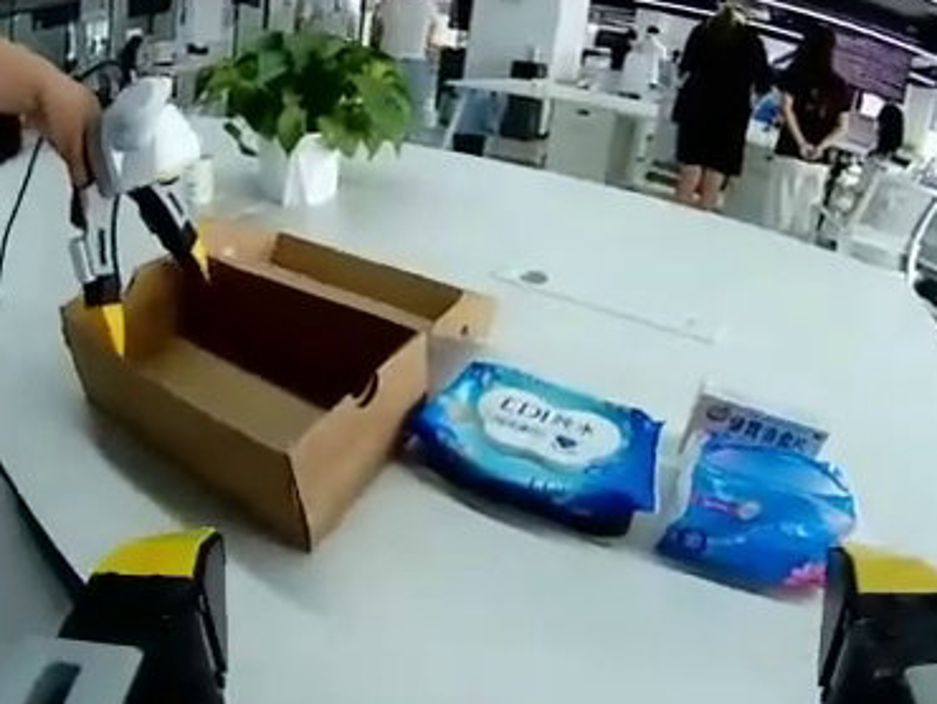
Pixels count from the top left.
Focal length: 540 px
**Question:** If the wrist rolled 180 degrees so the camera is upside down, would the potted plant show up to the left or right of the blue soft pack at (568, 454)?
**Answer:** right

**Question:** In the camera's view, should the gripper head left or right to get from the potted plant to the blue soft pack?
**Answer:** right

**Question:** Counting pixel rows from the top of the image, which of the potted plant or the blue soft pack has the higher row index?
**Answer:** the blue soft pack

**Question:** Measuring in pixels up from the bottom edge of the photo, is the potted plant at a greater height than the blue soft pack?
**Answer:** yes

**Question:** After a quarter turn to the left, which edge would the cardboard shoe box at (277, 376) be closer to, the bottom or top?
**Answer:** bottom

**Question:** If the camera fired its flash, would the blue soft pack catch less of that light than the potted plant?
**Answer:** no

